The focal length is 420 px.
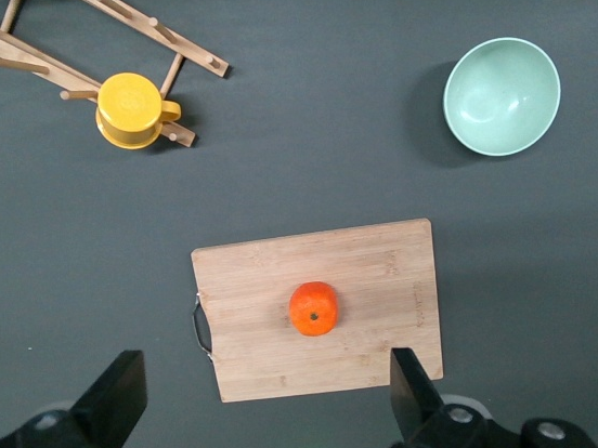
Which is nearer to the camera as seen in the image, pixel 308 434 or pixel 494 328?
pixel 494 328

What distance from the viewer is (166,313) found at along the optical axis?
24.23 inches

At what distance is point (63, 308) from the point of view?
0.618 metres

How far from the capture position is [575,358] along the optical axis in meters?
0.613

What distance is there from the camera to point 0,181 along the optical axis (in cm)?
58.0

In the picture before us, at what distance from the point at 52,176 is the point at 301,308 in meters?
0.390

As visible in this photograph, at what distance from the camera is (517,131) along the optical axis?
1.708 ft

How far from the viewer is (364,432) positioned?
0.648m

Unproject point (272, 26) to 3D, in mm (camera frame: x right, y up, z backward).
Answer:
(-34, 252, -529)

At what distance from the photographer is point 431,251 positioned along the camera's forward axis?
57.4cm

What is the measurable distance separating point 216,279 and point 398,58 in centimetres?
38.4

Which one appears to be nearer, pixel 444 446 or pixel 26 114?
pixel 444 446

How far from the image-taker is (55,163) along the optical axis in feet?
1.879

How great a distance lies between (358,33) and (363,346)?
428 millimetres

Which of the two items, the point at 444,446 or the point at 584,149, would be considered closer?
the point at 444,446

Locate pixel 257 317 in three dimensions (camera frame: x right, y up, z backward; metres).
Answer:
(-0.060, -0.134, -0.604)

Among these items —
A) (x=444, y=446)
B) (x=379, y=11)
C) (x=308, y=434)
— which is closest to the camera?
(x=444, y=446)

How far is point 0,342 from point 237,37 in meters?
0.573

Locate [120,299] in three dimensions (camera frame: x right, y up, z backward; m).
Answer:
(-0.261, -0.110, -0.613)

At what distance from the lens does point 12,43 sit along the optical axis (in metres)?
0.506

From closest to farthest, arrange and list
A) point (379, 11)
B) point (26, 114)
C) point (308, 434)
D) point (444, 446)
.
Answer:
point (444, 446) < point (379, 11) < point (26, 114) < point (308, 434)

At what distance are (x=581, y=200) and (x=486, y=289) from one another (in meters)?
0.172

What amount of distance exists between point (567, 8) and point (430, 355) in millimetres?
490
